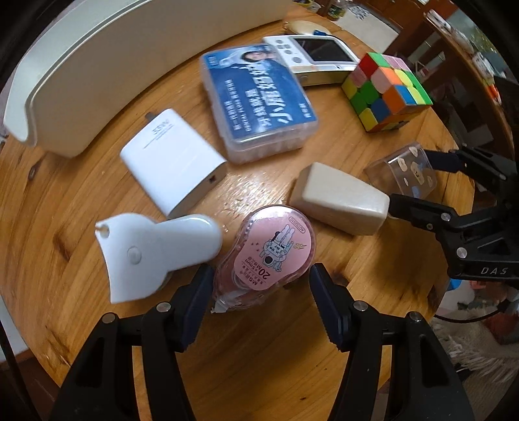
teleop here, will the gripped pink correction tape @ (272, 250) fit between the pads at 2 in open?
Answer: Yes
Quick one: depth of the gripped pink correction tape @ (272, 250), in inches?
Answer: 4.0 in
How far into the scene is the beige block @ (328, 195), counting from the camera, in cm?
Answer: 9.7 cm
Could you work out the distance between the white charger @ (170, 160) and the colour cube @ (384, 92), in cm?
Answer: 15.4 cm
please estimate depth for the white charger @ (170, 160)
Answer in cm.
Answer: 9.8 cm
